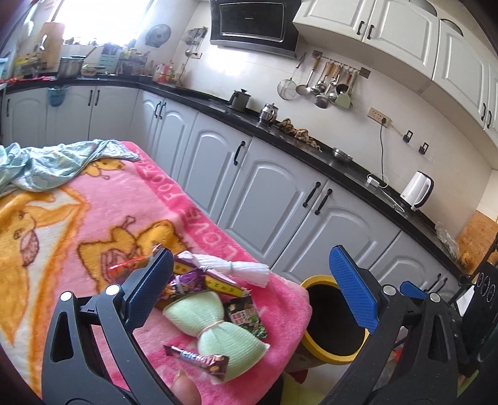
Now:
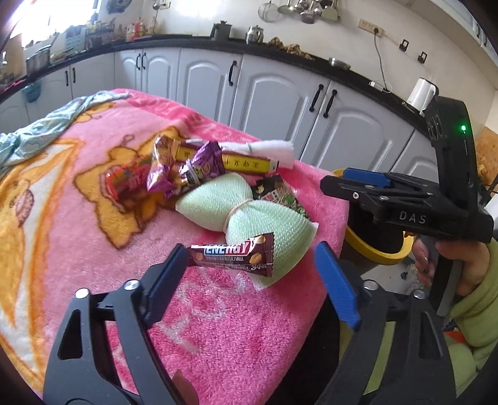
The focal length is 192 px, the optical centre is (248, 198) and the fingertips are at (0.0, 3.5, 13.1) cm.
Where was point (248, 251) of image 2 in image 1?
[210, 363]
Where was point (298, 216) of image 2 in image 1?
[254, 339]
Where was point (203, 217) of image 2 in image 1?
[182, 326]
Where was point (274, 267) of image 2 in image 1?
[227, 373]
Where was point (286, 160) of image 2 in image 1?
[261, 280]
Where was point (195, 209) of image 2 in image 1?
[178, 320]
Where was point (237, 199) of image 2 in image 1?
[210, 320]
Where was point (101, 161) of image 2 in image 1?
[103, 239]
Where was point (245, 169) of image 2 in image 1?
[222, 291]
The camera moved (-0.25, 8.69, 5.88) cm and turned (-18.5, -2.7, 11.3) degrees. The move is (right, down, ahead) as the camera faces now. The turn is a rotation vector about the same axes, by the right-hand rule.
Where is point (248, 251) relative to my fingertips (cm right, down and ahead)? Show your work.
In image 1: (210, 363)
Lens distortion: too large to triangulate
Depth by eye ≈ 13.8 cm
Right of the camera = (x − centre x) × depth ÷ focal length = (248 − 248) × 13.8 ÷ 192 = 0.0 cm
Down from the camera = (y − centre y) × depth ÷ focal length = (251 − 198) × 13.8 ÷ 192 = 3.8 cm
Offset = (right, down, depth) − fingertips = (0.0, 3.8, 13.8) − (0.0, 3.5, 13.1) = (0.0, 0.3, 0.7) cm
If I closed now, would that point be between the fingertips? maybe
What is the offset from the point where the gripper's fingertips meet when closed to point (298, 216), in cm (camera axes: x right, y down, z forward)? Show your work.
In image 1: (254, 339)
Lens distortion: too large to triangulate
Depth by eye ≈ 18.5 cm
Right of the camera = (x − centre x) × depth ÷ focal length = (298 − 248) × 18.5 ÷ 192 = 4.8 cm
Down from the camera = (y − centre y) × depth ÷ focal length = (216 − 198) × 18.5 ÷ 192 = 1.7 cm
Offset = (right, down, depth) − fingertips = (4.8, 1.7, 18.5) − (0.0, 3.5, 13.1) = (4.8, -1.8, 5.4) cm
If I closed now, would that point be between the fingertips? no
